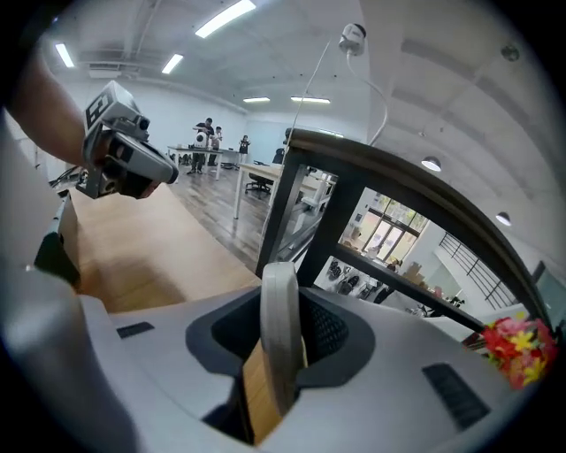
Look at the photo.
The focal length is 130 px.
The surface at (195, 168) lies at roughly 343.9 centimeters from the camera.
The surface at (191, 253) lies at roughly 21.8 centimeters from the camera.
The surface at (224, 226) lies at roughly 158.7 centimeters from the camera.
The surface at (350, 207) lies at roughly 27.9 centimeters from the camera.
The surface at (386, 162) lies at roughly 20.3 centimeters from the camera.
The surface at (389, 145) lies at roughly 426.2 centimeters from the camera.
